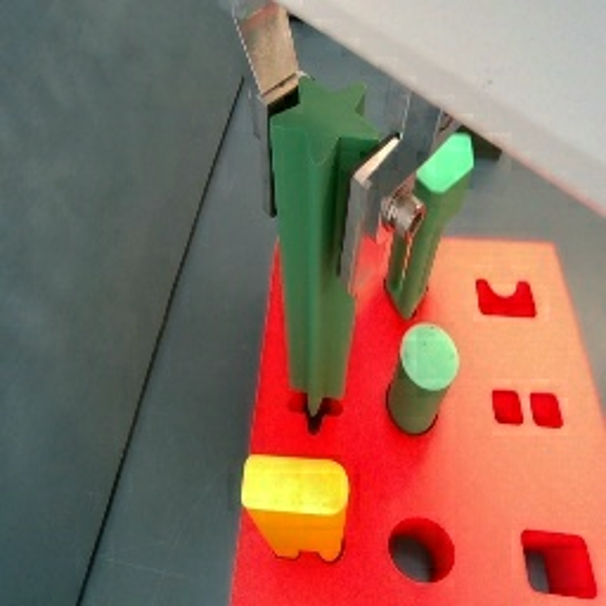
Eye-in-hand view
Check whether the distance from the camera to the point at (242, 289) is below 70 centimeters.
Yes
